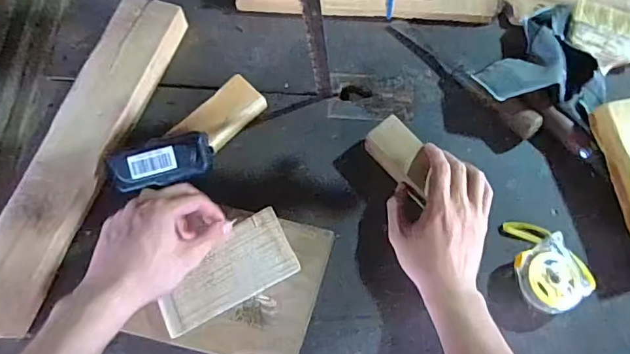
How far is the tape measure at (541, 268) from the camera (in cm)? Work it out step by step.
Endpoints: (505, 222), (574, 309)
True size ~ 11.7 cm
Size in the image = sqrt((574 - 505)**2 + (309 - 222)**2) = 111 px
Focal length ~ 490 px
Distance = focal length * true size / size in the image = 490 * 11.7 / 111 = 51.6 cm
